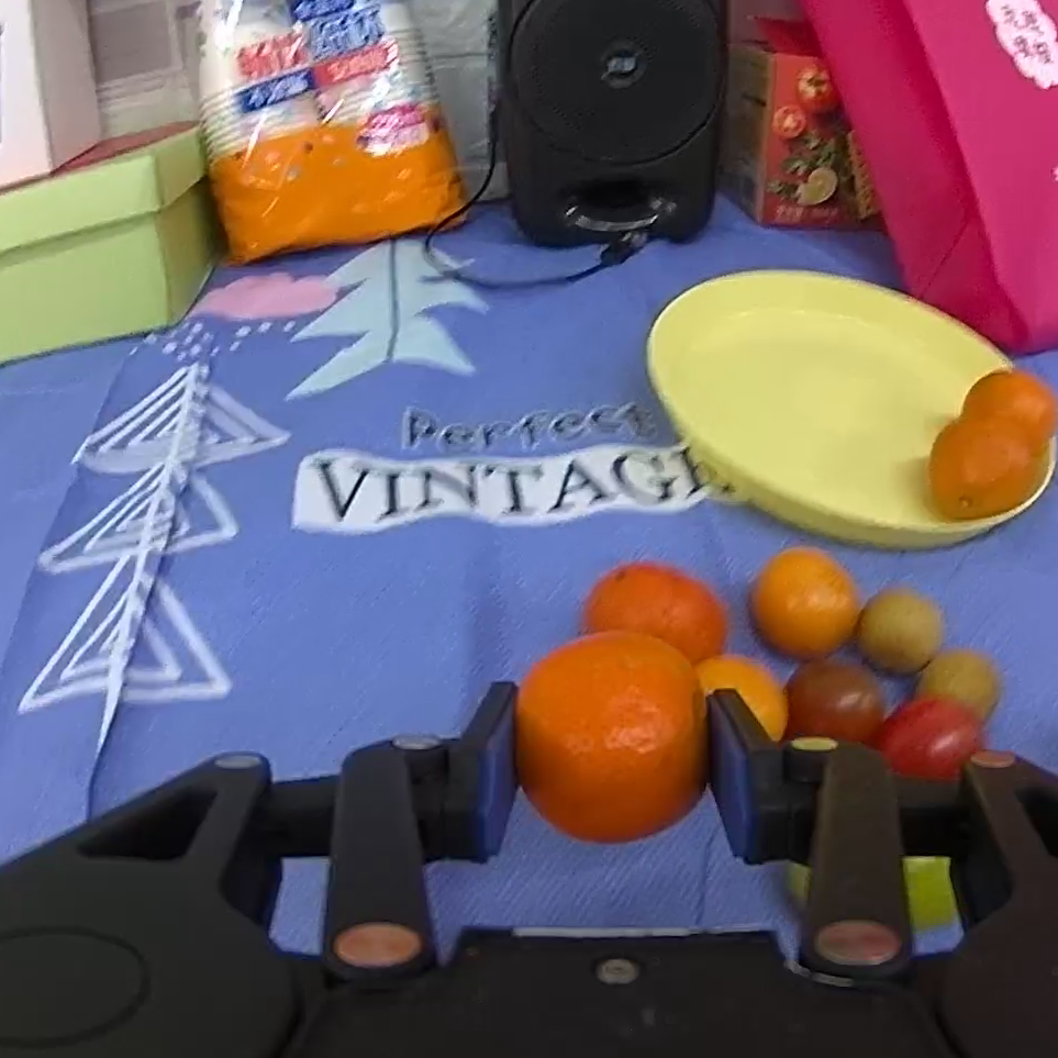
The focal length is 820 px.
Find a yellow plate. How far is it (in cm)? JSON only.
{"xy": [817, 389], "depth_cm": 35.8}
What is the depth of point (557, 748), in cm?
13.0
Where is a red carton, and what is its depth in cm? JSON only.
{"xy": [793, 166], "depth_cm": 46.4}
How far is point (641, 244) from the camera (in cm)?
45.0
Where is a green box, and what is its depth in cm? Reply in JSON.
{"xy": [98, 251], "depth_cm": 34.2}
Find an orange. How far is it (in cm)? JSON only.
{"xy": [611, 712], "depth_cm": 13.0}
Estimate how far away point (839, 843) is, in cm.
7.6
